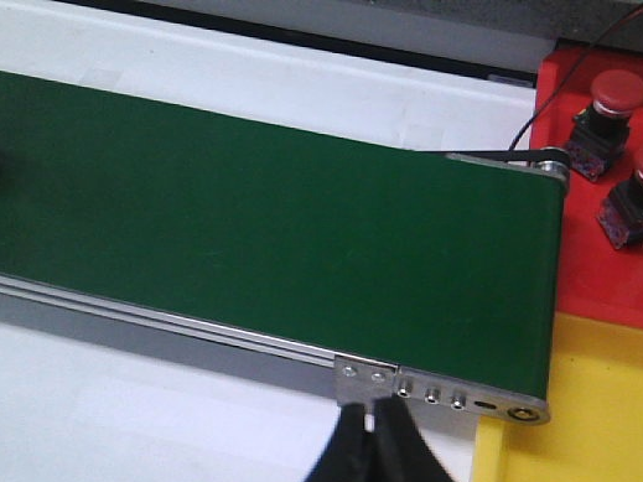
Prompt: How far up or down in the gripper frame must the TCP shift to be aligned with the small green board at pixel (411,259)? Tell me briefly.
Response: The gripper should go 39 millimeters down.

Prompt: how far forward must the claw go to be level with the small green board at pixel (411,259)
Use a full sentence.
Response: Depth-wise, along the approach, the small green board at pixel (411,259) lies in front of the fingers by 235 millimeters.

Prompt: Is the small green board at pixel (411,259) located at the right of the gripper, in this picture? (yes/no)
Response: yes

